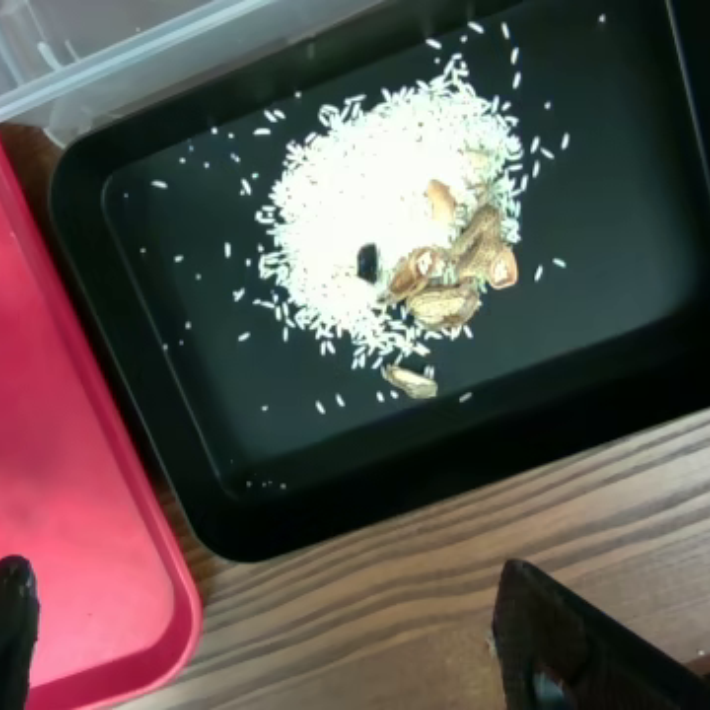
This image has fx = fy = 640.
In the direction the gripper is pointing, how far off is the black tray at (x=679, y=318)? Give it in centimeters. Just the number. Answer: 19.4
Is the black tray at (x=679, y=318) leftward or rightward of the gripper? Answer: right
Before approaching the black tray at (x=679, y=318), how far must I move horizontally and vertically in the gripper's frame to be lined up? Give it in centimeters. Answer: right by 18.4 and down by 3.2
